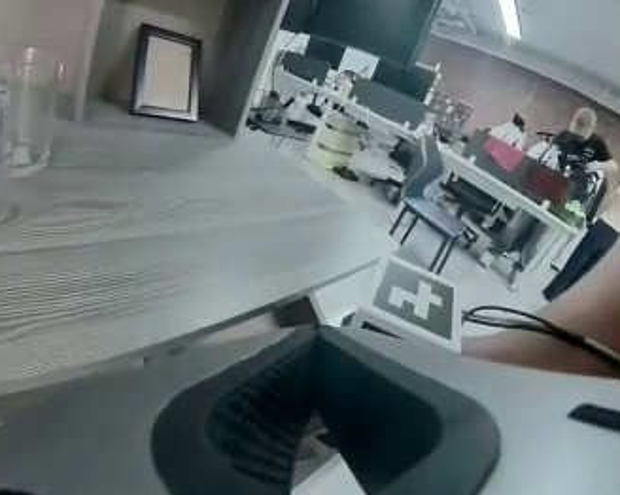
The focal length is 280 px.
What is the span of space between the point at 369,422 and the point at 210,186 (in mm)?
288

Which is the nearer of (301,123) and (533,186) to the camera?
(533,186)

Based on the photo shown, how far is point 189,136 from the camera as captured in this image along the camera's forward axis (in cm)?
39.1

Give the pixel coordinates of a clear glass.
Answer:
(12, 108)

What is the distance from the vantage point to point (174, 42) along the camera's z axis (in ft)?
1.233

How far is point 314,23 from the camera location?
0.822 metres

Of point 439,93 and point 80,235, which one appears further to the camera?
point 439,93

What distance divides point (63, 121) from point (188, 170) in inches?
7.32

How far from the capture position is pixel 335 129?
284.5cm

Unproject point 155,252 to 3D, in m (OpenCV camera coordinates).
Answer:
(-0.115, 0.007, 0.200)

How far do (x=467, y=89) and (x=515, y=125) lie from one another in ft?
8.697

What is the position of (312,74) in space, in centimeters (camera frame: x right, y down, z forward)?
(3.4, -194.4, 281.2)

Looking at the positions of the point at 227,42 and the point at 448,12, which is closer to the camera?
the point at 227,42

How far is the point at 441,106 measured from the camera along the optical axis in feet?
6.873

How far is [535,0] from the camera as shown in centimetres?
200.9

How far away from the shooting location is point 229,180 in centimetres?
33.4

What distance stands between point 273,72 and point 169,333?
3804 mm

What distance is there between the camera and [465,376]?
0.229ft
